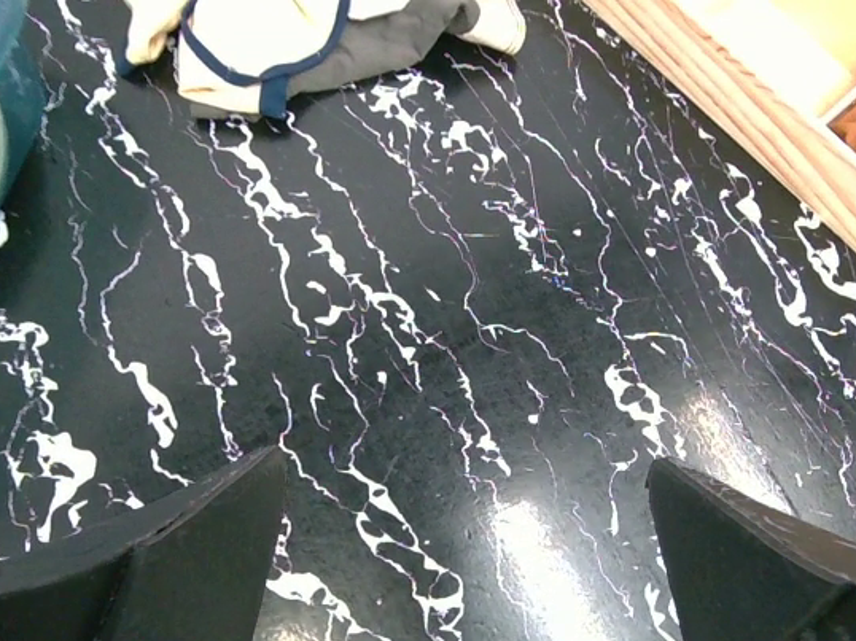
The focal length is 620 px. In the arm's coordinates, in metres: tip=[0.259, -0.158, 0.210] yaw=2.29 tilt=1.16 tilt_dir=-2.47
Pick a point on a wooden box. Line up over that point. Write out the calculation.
Wooden box: pixel (759, 99)
Going straight down, the gripper lands at: (434, 528)
Offset right in the image ≈ 0.196 m
Offset up in the image ≈ 0.267 m
Image right, in the arm's axes = (cos(yaw), sin(yaw)) = (cos(2.29), sin(2.29)) = (-0.659, 0.752)
Image up, in the arm's axes = (-sin(yaw), cos(yaw)) = (-0.752, -0.659)
Move = offset right * image right + offset up * image up = 0.196 * (-0.659, 0.752) + 0.267 * (-0.752, -0.659) = (-0.330, -0.029) m
Target = tip + move = (0.259, -0.158) + (-0.330, -0.029) = (-0.071, -0.187) m
Distance to move = sqrt((-0.330)^2 + (-0.029)^2) = 0.331 m
Lined up before the move (within 0.02 m)? 0.331 >= 0.02, so no
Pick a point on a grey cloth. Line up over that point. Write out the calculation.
Grey cloth: pixel (396, 40)
Going straight down, the gripper lands at: (434, 528)
Offset right in the image ≈ -0.036 m
Offset up in the image ≈ 0.314 m
Image right, in the arm's axes = (cos(yaw), sin(yaw)) = (cos(2.29), sin(2.29)) = (-0.659, 0.752)
Image up, in the arm's axes = (-sin(yaw), cos(yaw)) = (-0.752, -0.659)
Move = offset right * image right + offset up * image up = -0.036 * (-0.659, 0.752) + 0.314 * (-0.752, -0.659) = (-0.212, -0.234) m
Target = tip + move = (0.259, -0.158) + (-0.212, -0.234) = (0.047, -0.392) m
Distance to move = sqrt((-0.212)^2 + (-0.234)^2) = 0.316 m
Lined up before the move (within 0.02 m)? 0.316 >= 0.02, so no
